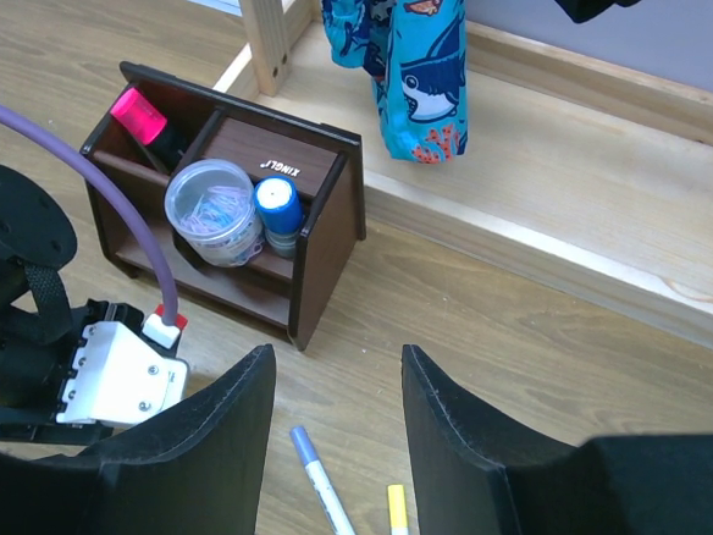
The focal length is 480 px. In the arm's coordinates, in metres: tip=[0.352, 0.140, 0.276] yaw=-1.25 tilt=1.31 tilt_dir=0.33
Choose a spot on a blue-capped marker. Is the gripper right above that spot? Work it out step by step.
Blue-capped marker: at (341, 523)
Spot straight below the gripper: (355, 455)
Error right in the image ~ -0.011 m
Error up in the image ~ -0.050 m
Image right, in the arm's axes = (cos(yaw), sin(yaw)) = (cos(-1.25), sin(-1.25)) = (0.315, -0.949)
Image up, in the arm's axes = (-sin(yaw), cos(yaw)) = (0.949, 0.315)
Move = error right * image right + error up * image up = -0.011 * (0.315, -0.949) + (-0.050) * (0.949, 0.315) = (-0.051, -0.005) m
Goal = tip + move = (0.352, 0.140) + (-0.051, -0.005) = (0.301, 0.135) m
Length of the move = sqrt((-0.051)**2 + (-0.005)**2) = 0.051 m
Lined up (within 0.02 m)? 0.051 >= 0.02, so no
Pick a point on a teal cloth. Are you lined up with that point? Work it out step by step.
Teal cloth: at (408, 43)
Spot straight below the gripper: (355, 455)
Error right in the image ~ 0.038 m
Error up in the image ~ 0.219 m
Image right, in the arm's axes = (cos(yaw), sin(yaw)) = (cos(-1.25), sin(-1.25)) = (0.315, -0.949)
Image up, in the arm's axes = (-sin(yaw), cos(yaw)) = (0.949, 0.315)
Move = error right * image right + error up * image up = 0.038 * (0.315, -0.949) + 0.219 * (0.949, 0.315) = (0.220, 0.033) m
Goal = tip + move = (0.352, 0.140) + (0.220, 0.033) = (0.572, 0.173) m
Length of the move = sqrt(0.220**2 + 0.033**2) = 0.222 m
Lined up (within 0.02 m)? 0.222 >= 0.02, so no
